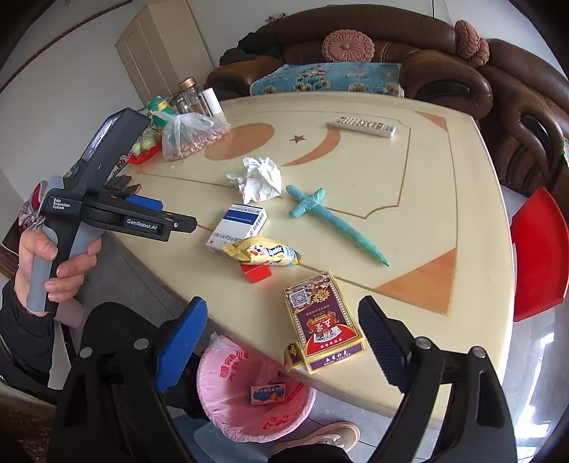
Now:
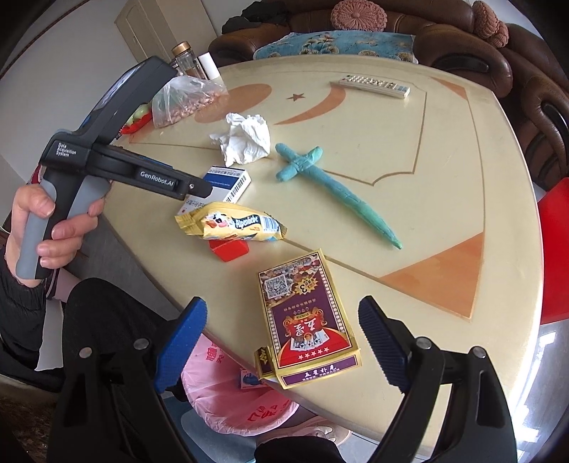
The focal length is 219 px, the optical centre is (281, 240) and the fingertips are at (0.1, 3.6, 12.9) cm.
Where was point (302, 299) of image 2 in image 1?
[319, 306]
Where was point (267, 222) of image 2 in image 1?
[287, 250]
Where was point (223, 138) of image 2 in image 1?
[240, 179]
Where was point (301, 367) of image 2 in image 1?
[322, 353]
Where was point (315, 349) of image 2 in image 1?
[332, 340]
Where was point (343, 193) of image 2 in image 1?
[343, 227]
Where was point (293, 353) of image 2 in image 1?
[316, 344]
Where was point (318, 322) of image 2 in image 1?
[332, 321]
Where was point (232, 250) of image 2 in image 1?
[259, 273]
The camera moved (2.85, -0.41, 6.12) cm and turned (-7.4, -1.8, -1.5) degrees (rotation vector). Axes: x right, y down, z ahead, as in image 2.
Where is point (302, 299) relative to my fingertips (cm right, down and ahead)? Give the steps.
In image 1: (319, 306)
Lens distortion: small
Without the rotation = (319, 306) rotated by (7.4, 1.8, 1.5) degrees = (324, 277)
Disparity in x = 324 - 302 = 22 px
Pixels from centre = 324 - 281 = 43 px
Depth = (focal length * move right - pixels from centre * move ahead) / disparity = (219 * 2.85 - 43 * 6.12) / 22 = (624.15 - 263.16) / 22 = 360.99 / 22 = 16.4 cm
Right of the camera = (x - centre x) * depth / focal length = (302 - 281) * 16.4 / 219 = 1.6 cm
Down from the camera = (y - centre y) * depth / focal length = (299 - 240) * 16.4 / 219 = 4.4 cm
From the fingertips = (right, down, depth) - fingertips = (1.6, 4.4, 16.4) - (0.1, 3.6, 12.9) = (1.5, 0.8, 3.5) cm
Would the fingertips close on that exact spot? no
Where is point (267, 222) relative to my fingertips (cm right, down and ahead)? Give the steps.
In image 1: (287, 250)
Lens distortion: small
Without the rotation = (287, 250) rotated by (7.4, 1.8, 1.5) degrees = (294, 222)
Disparity in x = 294 - 267 = 27 px
Pixels from centre = 294 - 281 = 13 px
Depth = (focal length * move right - pixels from centre * move ahead) / disparity = (219 * 2.85 - 13 * 6.12) / 27 = (624.15 - 79.56) / 27 = 544.59 / 27 = 20.2 cm
Right of the camera = (x - centre x) * depth / focal length = (267 - 281) * 20.2 / 219 = -1.3 cm
Down from the camera = (y - centre y) * depth / focal length = (222 - 240) * 20.2 / 219 = -1.7 cm
From the fingertips = (right, down, depth) - fingertips = (-1.3, -1.7, 20.2) - (0.1, 3.6, 12.9) = (-1.4, -5.3, 7.3) cm
Would the fingertips close on that exact spot? no
